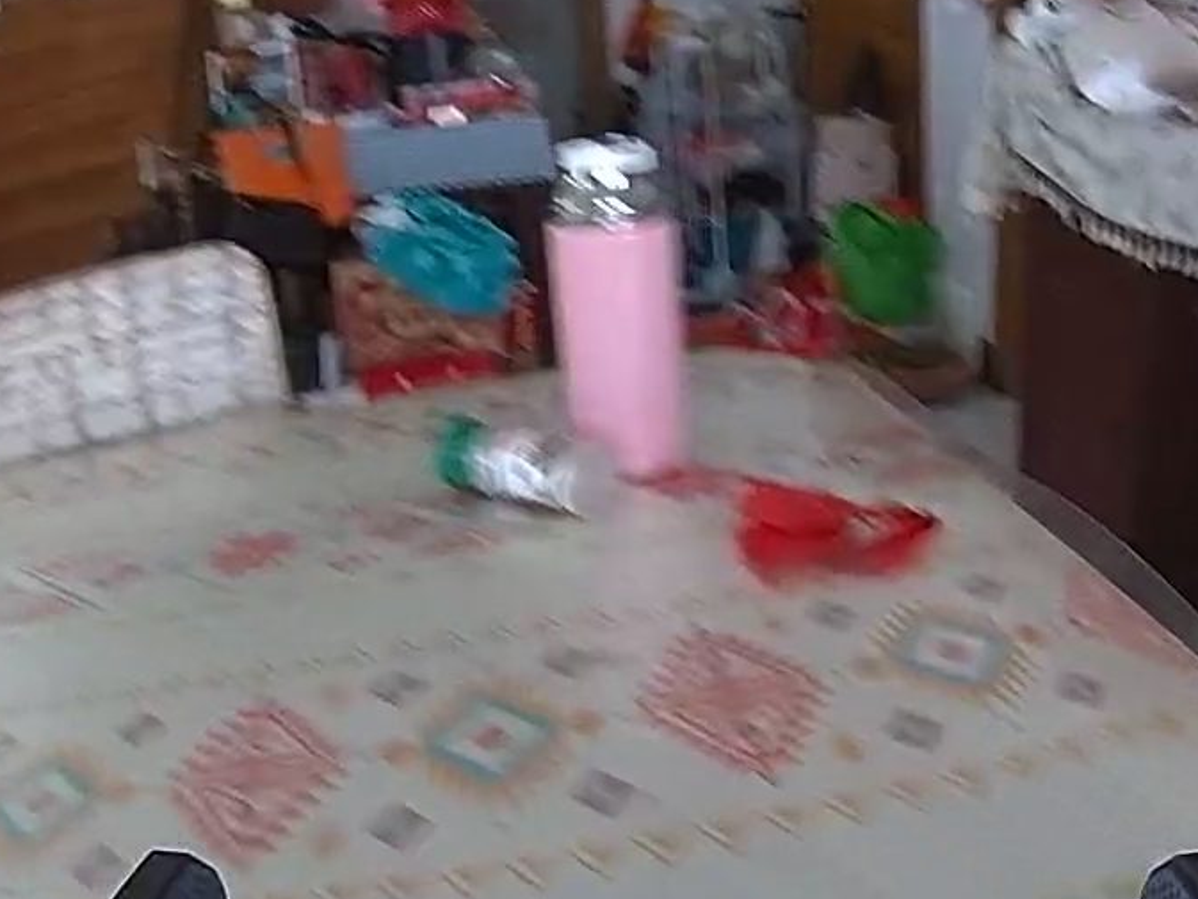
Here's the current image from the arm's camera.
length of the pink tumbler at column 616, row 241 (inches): 7.3
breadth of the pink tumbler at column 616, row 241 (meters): 0.071
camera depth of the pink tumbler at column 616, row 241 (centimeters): 56.1
